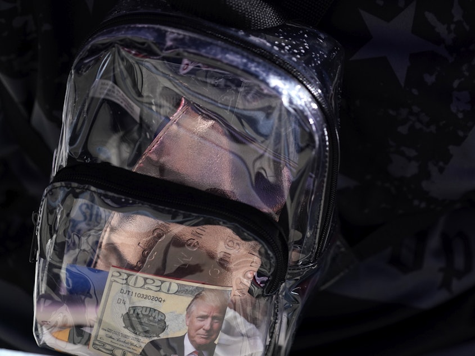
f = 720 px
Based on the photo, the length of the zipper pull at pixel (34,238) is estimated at 3.9 centimetres.
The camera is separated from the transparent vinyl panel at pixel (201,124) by 50.9 centimetres.
